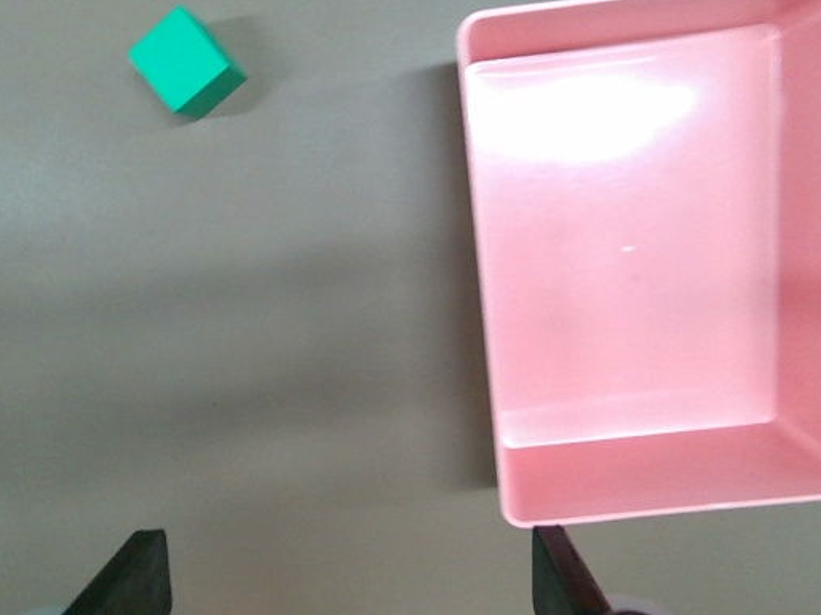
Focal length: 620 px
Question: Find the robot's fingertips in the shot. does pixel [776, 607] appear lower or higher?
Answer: lower

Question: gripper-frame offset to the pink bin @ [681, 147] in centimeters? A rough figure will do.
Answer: 22 centimeters to the right, 14 centimeters up and 30 centimeters forward

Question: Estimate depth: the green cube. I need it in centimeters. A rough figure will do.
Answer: 39 centimeters

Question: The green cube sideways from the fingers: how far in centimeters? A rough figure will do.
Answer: 12 centimeters to the left

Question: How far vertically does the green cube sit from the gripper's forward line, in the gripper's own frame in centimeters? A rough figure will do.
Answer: 19 centimeters up

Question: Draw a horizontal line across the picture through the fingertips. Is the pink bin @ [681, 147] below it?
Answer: no

